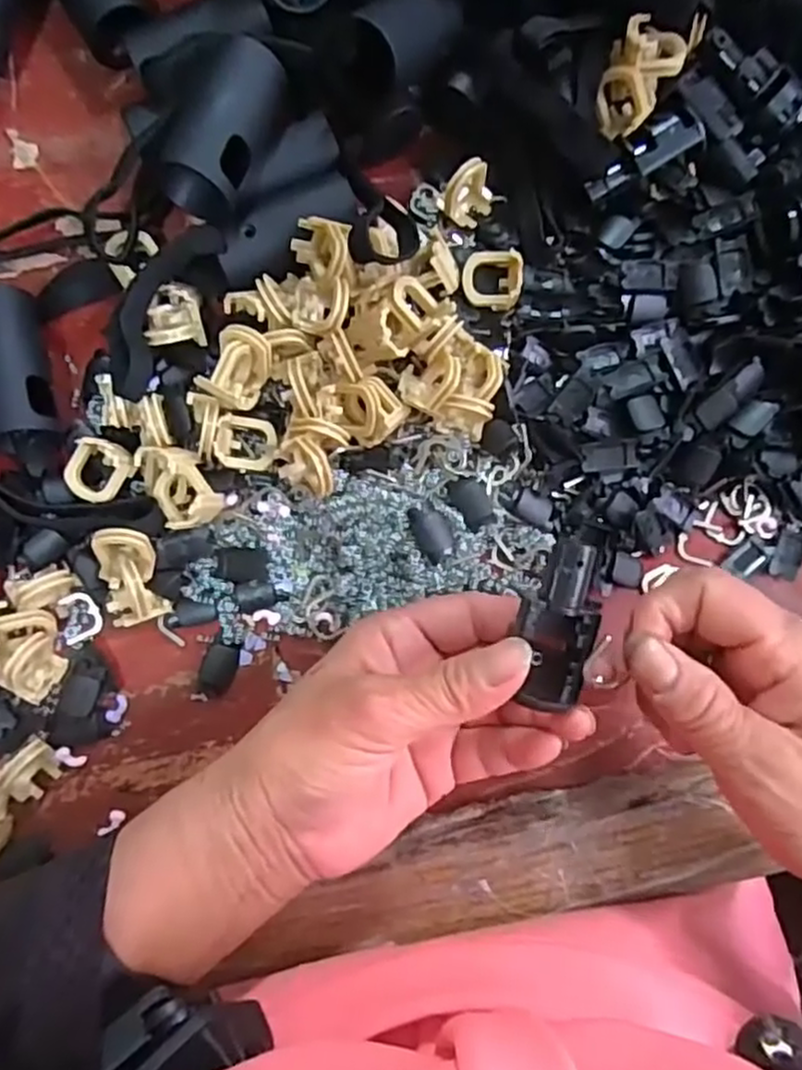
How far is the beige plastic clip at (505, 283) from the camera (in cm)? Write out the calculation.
Endpoints: (493, 251), (493, 311)
Physical span ~ 2.5 cm
Span in pixels = 311 - 251 = 60 px
Focal length ~ 710 px
Depth = focal length * physical span / span in pixels = 710 * 2.5 / 60 = 29.6 cm
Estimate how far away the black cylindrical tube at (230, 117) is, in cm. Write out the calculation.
Endpoints: (270, 50), (171, 201)
Physical span ~ 7.0 cm
Span in pixels = sqrt((270 - 171)**2 + (201 - 50)**2) = 181 px
Depth = focal length * physical span / span in pixels = 710 * 7.0 / 181 = 27.5 cm
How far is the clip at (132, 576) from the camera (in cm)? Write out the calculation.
Endpoints: (110, 528), (139, 624)
Physical span ~ 4.0 cm
Span in pixels = sqrt((139 - 110)**2 + (624 - 528)**2) = 100 px
Depth = focal length * physical span / span in pixels = 710 * 4.0 / 100 = 28.4 cm
